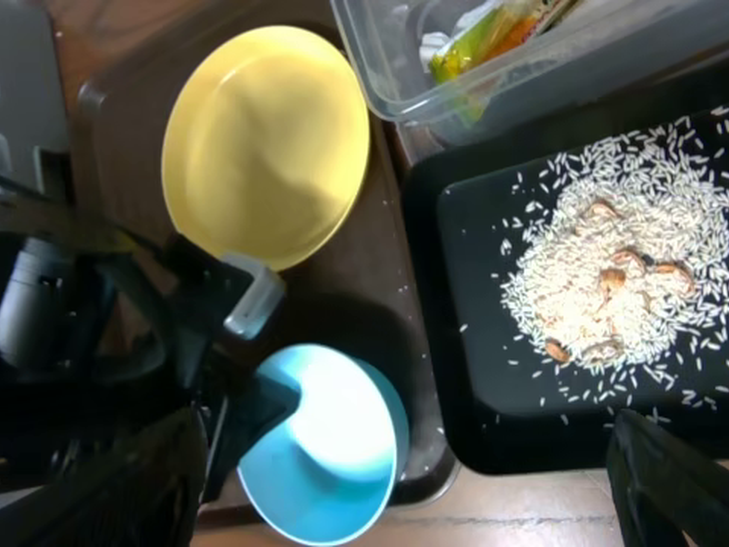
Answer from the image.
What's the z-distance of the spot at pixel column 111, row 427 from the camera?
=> Looks like 9.3in.
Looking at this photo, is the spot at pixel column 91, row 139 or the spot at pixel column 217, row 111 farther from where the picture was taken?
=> The spot at pixel column 91, row 139.
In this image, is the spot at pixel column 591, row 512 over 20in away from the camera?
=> no
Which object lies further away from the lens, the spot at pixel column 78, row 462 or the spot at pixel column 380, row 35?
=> The spot at pixel column 380, row 35 is further away.
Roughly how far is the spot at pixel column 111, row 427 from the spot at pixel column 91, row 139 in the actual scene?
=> Around 13.3in, point to point.
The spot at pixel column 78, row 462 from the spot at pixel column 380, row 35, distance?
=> My estimate is 10.0in.
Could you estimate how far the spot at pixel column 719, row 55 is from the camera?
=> That's 9.8in.
